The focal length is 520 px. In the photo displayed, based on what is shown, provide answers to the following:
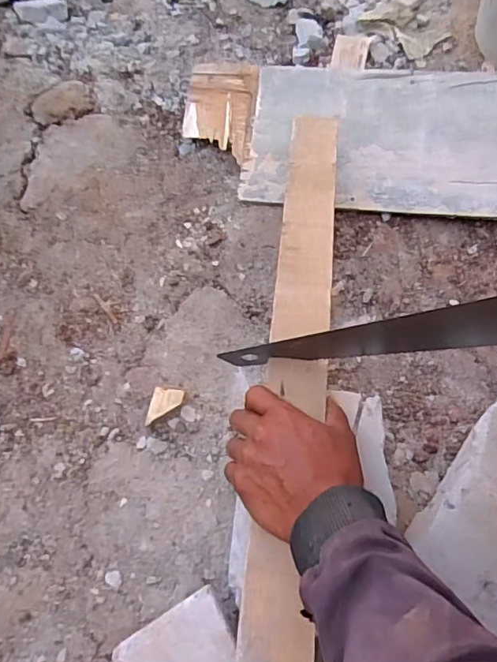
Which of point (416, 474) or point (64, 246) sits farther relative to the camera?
point (64, 246)

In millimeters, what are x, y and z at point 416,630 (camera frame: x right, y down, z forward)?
(83, 146, 263)

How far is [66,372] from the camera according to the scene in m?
0.626

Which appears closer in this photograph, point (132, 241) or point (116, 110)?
point (132, 241)

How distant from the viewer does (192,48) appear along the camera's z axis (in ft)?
2.522

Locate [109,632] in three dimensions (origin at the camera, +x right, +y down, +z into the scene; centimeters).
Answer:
(-12.5, 27.0, 49.8)

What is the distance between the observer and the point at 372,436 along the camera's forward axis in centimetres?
47.4

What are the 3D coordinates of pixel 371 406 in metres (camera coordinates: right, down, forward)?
(0.114, 0.069, 0.483)

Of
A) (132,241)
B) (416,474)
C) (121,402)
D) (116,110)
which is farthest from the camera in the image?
(116,110)

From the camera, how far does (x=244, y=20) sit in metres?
0.807

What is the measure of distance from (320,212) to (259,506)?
0.299 metres

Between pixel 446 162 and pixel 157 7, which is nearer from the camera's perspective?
pixel 446 162

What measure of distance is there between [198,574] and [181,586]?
0.018 m

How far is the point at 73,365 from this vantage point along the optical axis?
62.7 cm

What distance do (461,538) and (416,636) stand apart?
196 millimetres

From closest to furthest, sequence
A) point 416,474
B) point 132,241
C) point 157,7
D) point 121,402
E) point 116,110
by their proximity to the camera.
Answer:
point 416,474 < point 121,402 < point 132,241 < point 116,110 < point 157,7

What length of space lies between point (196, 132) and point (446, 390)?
457mm

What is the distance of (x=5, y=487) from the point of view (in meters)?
0.574

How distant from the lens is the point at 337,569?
1.019 feet

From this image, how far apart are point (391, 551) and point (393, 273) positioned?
383mm

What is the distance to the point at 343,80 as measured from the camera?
0.666 m

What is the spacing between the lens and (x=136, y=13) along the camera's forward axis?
0.844 metres

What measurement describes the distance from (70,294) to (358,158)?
15.90 inches
